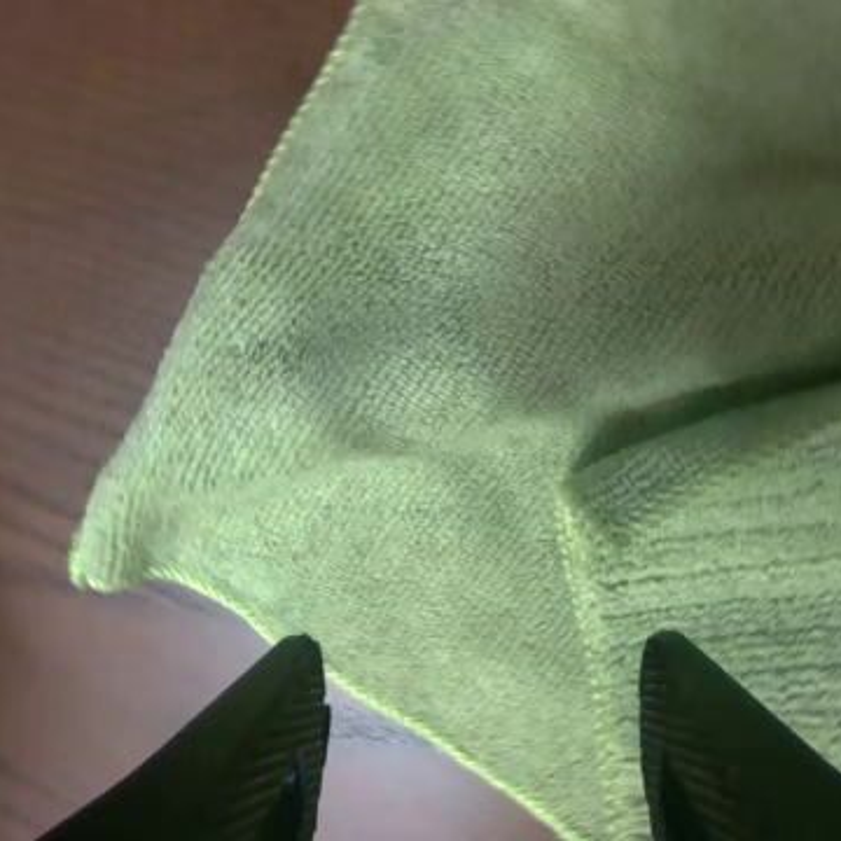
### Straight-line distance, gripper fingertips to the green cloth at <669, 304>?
Estimated at 0.086 m.

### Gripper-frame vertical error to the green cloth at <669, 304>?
You'd move 0.030 m up.

